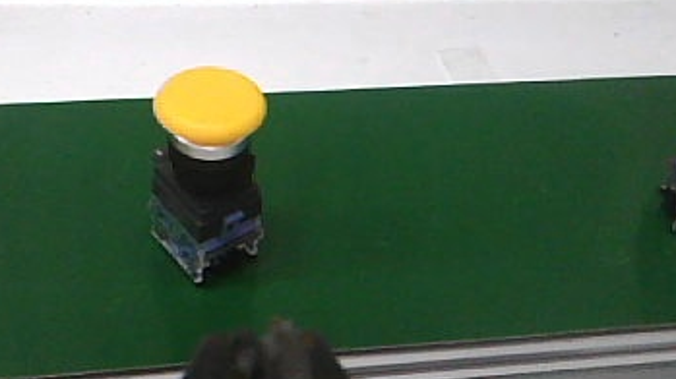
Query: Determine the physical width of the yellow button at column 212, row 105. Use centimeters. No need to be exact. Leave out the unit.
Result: 4
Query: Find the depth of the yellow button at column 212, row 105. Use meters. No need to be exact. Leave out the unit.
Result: 0.32
